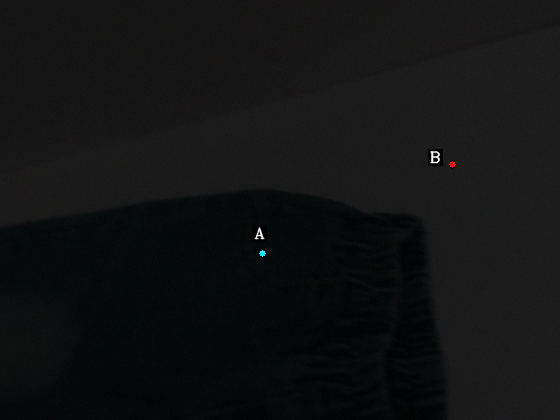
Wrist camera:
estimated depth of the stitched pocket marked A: 376 mm
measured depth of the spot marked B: 371 mm
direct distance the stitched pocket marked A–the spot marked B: 147 mm
